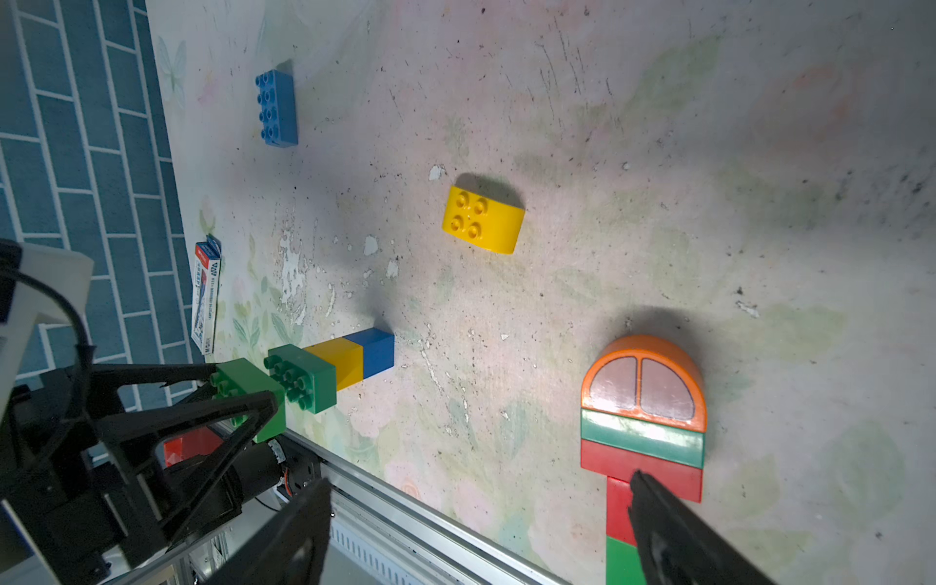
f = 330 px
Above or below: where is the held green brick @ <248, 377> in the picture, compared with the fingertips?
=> above
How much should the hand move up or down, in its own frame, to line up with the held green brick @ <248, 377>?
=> down: 5.6 centimetres
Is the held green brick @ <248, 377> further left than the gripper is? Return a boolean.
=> true
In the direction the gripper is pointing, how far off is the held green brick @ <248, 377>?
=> 11.8 centimetres
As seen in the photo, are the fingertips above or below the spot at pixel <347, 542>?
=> above
